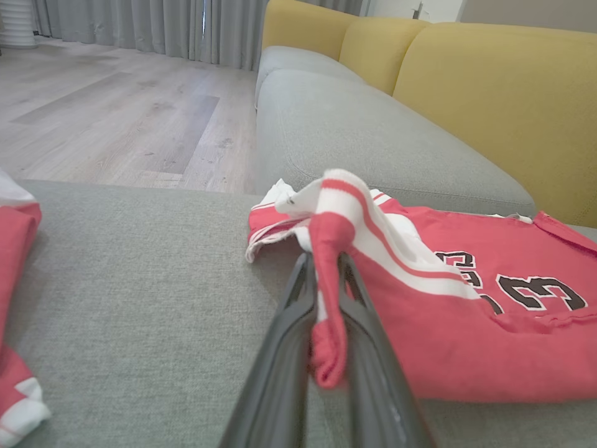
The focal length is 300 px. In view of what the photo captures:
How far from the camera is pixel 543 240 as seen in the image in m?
0.335

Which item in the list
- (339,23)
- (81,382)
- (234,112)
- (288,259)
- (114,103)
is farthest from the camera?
(339,23)

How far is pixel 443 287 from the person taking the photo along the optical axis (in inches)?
5.43

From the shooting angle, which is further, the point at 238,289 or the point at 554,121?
the point at 554,121

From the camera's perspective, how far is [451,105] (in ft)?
3.278

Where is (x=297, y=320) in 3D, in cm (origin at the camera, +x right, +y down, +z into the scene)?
(0.0, 2.4, 7.5)

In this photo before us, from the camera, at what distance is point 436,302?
13.2 centimetres

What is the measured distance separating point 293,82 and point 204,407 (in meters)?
1.067

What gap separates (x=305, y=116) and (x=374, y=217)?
0.636 metres

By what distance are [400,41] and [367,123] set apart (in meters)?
1.012

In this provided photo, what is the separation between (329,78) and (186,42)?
246.9cm

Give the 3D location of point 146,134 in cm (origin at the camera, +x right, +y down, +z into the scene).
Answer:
(-65.1, -38.3, 137.0)

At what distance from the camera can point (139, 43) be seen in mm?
3008

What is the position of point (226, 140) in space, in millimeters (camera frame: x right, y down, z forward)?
(-337, -392, 1478)

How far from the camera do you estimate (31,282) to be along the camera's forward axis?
18.5cm

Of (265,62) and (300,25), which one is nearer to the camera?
(265,62)

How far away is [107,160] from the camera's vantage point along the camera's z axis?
1.123 meters

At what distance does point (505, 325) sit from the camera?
0.608 ft

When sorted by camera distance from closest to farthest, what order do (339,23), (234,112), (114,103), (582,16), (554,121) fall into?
(554,121) < (582,16) < (114,103) < (234,112) < (339,23)

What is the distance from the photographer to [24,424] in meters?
0.113

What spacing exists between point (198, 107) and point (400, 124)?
141.4 cm

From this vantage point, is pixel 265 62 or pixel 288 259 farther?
pixel 265 62

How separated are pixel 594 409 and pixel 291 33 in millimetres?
2706
